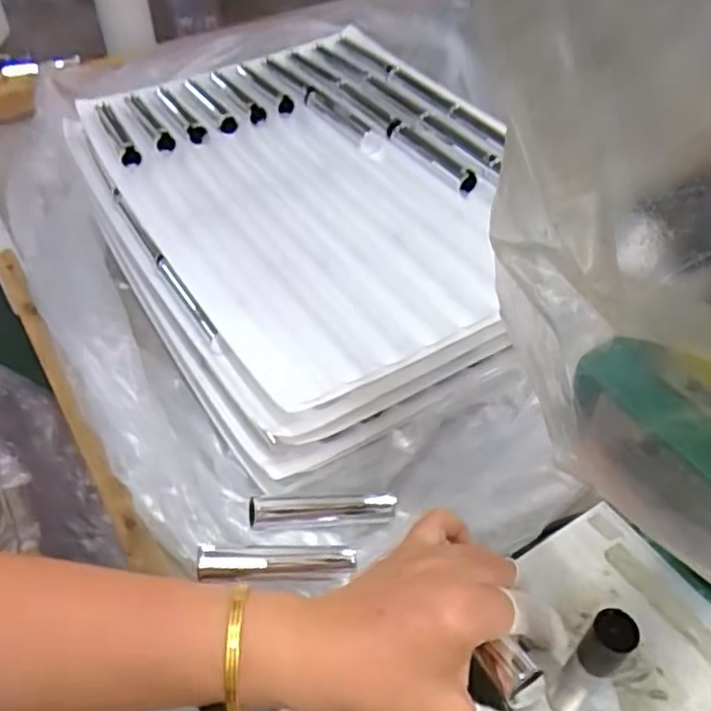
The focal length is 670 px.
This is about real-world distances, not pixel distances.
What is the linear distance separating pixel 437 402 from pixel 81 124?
1.430 ft

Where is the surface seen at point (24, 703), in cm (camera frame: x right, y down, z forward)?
(-15.3, 16.1, 30.8)

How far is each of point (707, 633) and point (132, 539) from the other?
0.327 metres

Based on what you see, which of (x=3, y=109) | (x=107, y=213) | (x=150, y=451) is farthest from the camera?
(x=3, y=109)

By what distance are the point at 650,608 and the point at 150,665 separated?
0.258m

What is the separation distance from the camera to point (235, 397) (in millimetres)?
416

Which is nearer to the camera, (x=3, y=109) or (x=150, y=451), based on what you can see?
(x=150, y=451)

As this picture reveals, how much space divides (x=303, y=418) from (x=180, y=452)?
10.4cm

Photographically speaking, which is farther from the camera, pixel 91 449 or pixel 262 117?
pixel 262 117

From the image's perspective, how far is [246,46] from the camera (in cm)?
69.4

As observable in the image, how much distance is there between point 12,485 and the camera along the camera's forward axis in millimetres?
694

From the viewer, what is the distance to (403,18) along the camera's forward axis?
836 mm

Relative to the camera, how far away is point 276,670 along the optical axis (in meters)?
0.300

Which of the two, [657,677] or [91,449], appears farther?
[91,449]

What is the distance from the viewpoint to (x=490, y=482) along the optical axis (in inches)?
16.24

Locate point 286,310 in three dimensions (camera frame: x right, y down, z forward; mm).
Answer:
(-46, -30, 439)

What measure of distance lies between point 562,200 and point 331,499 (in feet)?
1.007

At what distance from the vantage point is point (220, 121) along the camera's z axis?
58.6 centimetres

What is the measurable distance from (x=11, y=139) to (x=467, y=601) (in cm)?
72.5

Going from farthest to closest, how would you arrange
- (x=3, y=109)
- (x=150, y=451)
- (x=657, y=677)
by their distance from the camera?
1. (x=3, y=109)
2. (x=150, y=451)
3. (x=657, y=677)

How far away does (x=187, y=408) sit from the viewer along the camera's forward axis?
0.471 metres

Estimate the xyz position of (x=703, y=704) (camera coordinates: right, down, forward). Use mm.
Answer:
(169, 169, 336)

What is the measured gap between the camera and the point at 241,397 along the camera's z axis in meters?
0.410
